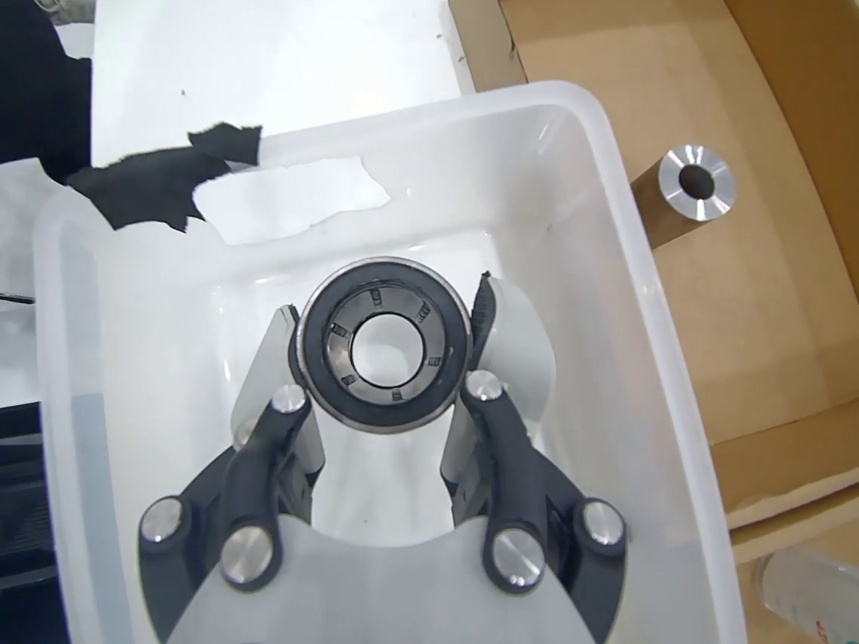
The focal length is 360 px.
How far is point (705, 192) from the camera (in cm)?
16.0
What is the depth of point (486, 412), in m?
0.082
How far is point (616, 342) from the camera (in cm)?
12.0
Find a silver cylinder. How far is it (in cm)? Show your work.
Pixel: (688, 189)
Edges: (665, 155), (699, 226)
Span in the image = sqrt((699 - 665)^2 + (226 - 155)^2) = 79 px
Actual span: about 3.6 cm
Distance from the camera = focal length * actual span / span in the image = 360 * 3.6 / 79 = 16.4 cm
